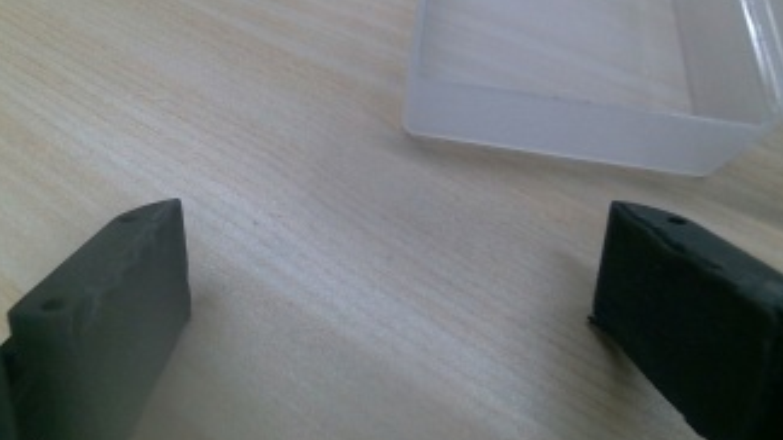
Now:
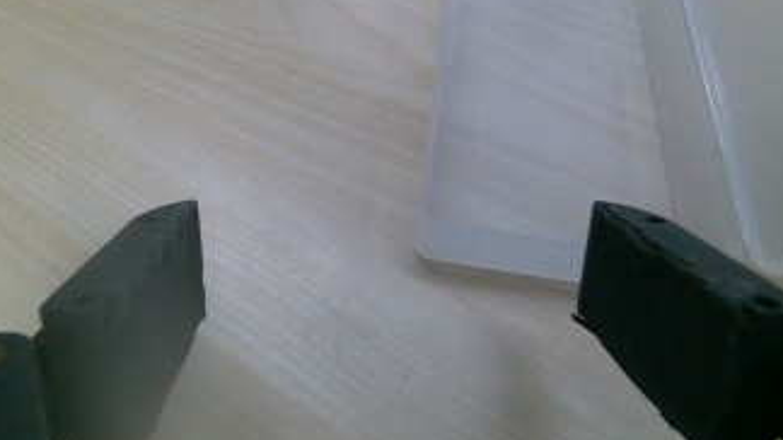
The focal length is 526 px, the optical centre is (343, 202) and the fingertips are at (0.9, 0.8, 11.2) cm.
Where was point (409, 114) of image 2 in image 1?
out of view
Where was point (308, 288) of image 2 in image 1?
[282, 167]
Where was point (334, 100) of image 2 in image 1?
out of view
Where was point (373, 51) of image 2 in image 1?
out of view
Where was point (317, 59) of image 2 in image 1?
out of view
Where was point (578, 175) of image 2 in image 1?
[581, 50]
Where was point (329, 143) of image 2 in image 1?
[308, 20]
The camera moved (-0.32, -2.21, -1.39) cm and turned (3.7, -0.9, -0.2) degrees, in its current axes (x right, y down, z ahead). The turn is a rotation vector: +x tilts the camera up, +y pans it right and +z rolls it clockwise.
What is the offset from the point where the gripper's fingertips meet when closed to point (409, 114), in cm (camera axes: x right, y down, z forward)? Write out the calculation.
Match in image 1: out of view, so can't triangulate
Depth ~ 16.2 cm
Right of the camera = (x - centre x) * depth / focal length = (409 - 343) * 16.2 / 526 = 2.0 cm
Down from the camera = (y - centre y) * depth / focal length = (114 - 202) * 16.2 / 526 = -2.7 cm
Offset = (right, down, depth) - fingertips = (2.0, -2.7, 16.2) - (0.9, 0.8, 11.2) = (1.1, -3.5, 5.0) cm
If I closed now, would that point be between the fingertips? no
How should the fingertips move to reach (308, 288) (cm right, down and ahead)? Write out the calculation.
Match in image 1: (282, 167)
Lens distortion: small
Corrected for the turn = (282, 167) rotated by (-3.7, 0.9, 0.2) degrees = (291, 201)
Disparity in y = 201 - 288 = -87 px
Pixels from centre = 201 - 202 = -1 px
Depth = (focal length * move down - pixels from centre * move ahead) / disparity = (526 * (-2.21) - (-1) * (-1.39)) / (-87) = (-1162.46 - 1.39) / (-87) = -1163.85 / (-87) = 13.4 cm
Right of the camera = (x - centre x) * depth / focal length = (308 - 343) * 13.4 / 526 = -0.9 cm
Down from the camera = (y - centre y) * depth / focal length = (288 - 202) * 13.4 / 526 = 2.2 cm
Offset = (right, down, depth) - fingertips = (-0.9, 2.2, 13.4) - (0.9, 0.8, 11.2) = (-1.8, 1.4, 2.2) cm
If I closed now, would that point be between the fingertips? no
